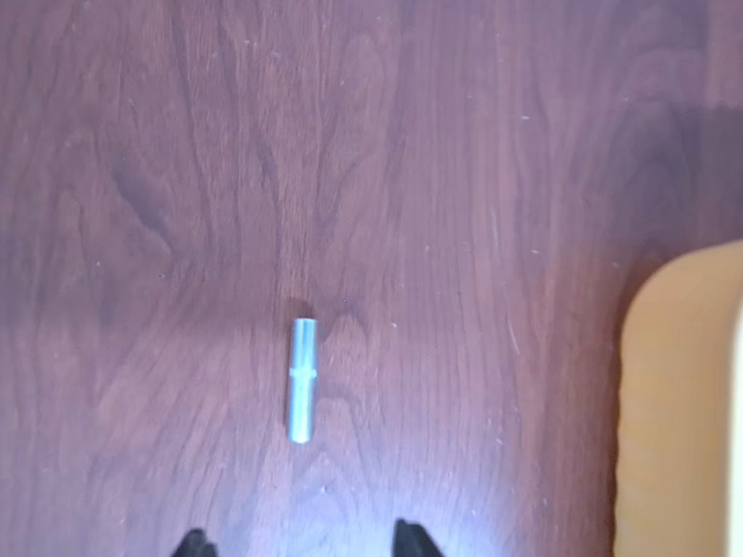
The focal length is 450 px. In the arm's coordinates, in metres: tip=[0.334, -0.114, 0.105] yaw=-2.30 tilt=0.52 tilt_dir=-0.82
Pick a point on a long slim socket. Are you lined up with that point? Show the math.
Long slim socket: at (302, 372)
Going straight down, the gripper lands at: (300, 421)
Error right in the image ≈ 0.001 m
Error up in the image ≈ 0.018 m
Image right, in the arm's axes = (cos(yaw), sin(yaw)) = (cos(-2.30), sin(-2.30)) = (-0.666, -0.746)
Image up, in the arm's axes = (-sin(yaw), cos(yaw)) = (0.746, -0.666)
Move = error right · image right + error up · image up = 0.001 · (-0.666, -0.746) + 0.018 · (0.746, -0.666) = (0.013, -0.013) m
New position = tip + move = (0.334, -0.114) + (0.013, -0.013) = (0.347, -0.127) m
Distance to move = √(0.013² + (-0.013)²) = 0.018 m
Lined up (within 0.02 m)? 0.018 < 0.02, so yes
